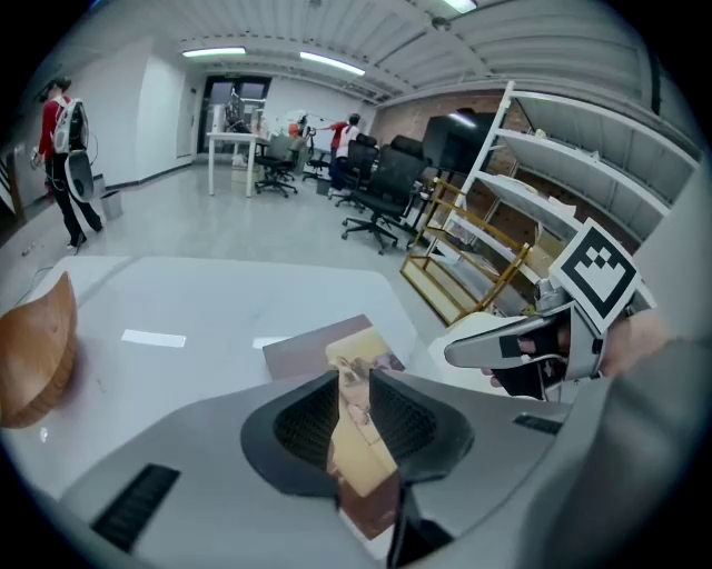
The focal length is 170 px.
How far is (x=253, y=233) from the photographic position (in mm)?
1224

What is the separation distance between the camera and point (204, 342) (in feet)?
0.594

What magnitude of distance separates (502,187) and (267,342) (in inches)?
61.77

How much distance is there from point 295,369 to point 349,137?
3.563m

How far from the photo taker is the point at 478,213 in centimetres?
161.0

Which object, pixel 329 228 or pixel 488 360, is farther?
pixel 329 228

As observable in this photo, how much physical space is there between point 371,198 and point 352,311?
1.314 meters

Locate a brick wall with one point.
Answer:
(416, 108)

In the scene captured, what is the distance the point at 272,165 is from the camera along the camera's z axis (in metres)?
1.773

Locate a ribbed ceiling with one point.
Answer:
(367, 28)

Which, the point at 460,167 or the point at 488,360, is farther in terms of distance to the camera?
the point at 460,167

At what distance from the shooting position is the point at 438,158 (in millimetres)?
1605

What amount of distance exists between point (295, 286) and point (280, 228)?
4.386ft

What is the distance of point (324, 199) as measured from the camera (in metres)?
2.526

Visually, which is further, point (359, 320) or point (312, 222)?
point (312, 222)

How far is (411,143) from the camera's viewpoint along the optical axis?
4.566ft

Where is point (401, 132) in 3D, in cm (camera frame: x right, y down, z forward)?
(92.8, -319.7, 273.6)

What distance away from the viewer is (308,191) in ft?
8.880

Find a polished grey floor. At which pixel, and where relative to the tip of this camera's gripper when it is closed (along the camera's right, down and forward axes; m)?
(224, 223), offset (-1.174, -0.598, 1.101)

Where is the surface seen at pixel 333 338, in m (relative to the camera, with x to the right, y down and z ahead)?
(-0.032, 0.074, 0.226)
